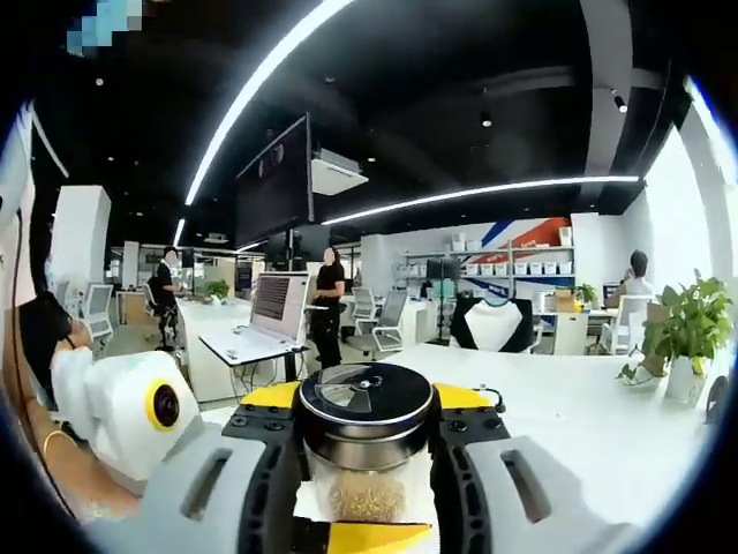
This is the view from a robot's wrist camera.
For this image, determine the depth of the laptop at (271, 312). Tell me briefly.

Somewhere near 0.84 m.

Which is nearer to us in this shot, the point at (404, 383) or the point at (480, 165)? Tell me briefly.

The closer one is the point at (404, 383).

Along the viewing direction, how far away is the point at (426, 163)? Tell me briefly.

Close to 3.28 m.

Tell me the distance from the viewpoint to the point at (541, 263). Tell me briefly.

Looks like 3.81 m.

How far away from the viewer does the point at (370, 170) sit? Tell me briefly.

I'd say 3.61 m.

Between the point at (487, 221) and the point at (291, 419), which is at greater depth? Tell me briefly.

It's the point at (487, 221).

Can you estimate how far the laptop at (271, 312) is from the point at (480, 165)? Tell me briefly.

My estimate is 3.56 m.

